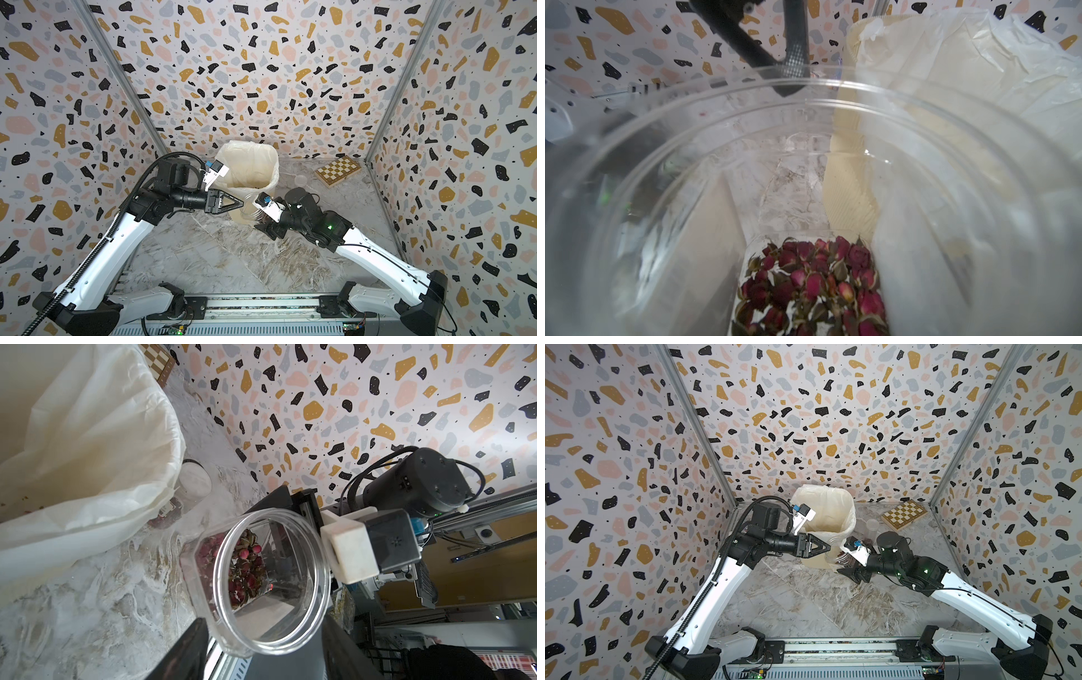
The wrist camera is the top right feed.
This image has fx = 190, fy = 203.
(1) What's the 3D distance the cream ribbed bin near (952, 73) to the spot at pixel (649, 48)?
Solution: The spot at pixel (649, 48) lies at a distance from the cream ribbed bin near (952, 73) of about 27.0 in.
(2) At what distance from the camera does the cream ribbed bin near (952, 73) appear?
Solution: The depth of the cream ribbed bin near (952, 73) is 11.0 in.
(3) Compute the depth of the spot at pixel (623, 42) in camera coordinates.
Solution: Measured from the camera, the spot at pixel (623, 42) is 18.2 in away.
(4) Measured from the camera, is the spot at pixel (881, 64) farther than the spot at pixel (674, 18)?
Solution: No
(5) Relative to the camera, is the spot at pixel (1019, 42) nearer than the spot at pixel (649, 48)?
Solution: Yes
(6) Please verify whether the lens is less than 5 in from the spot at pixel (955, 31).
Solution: No
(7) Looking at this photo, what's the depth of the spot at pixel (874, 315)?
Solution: From where the picture was taken, the spot at pixel (874, 315) is about 3.1 in away.
